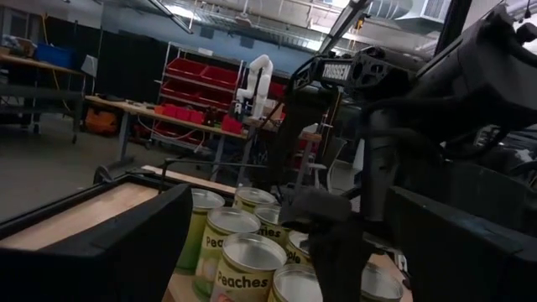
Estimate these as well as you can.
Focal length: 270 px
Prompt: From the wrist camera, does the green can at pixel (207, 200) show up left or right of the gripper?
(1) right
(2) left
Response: 2

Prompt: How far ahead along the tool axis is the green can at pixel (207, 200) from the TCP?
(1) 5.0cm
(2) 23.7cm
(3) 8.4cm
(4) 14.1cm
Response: 2

